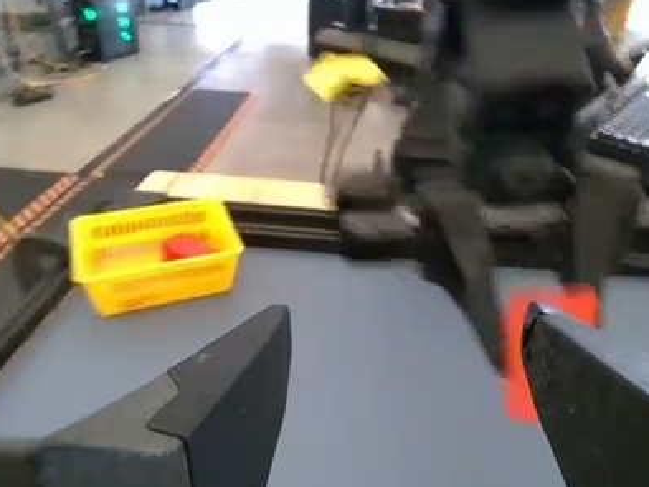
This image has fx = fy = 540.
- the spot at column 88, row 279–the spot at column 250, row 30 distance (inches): 206.1
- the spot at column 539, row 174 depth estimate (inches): 9.6
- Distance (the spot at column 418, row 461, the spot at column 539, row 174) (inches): 9.7
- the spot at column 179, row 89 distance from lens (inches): 150.7
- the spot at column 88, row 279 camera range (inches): 19.2
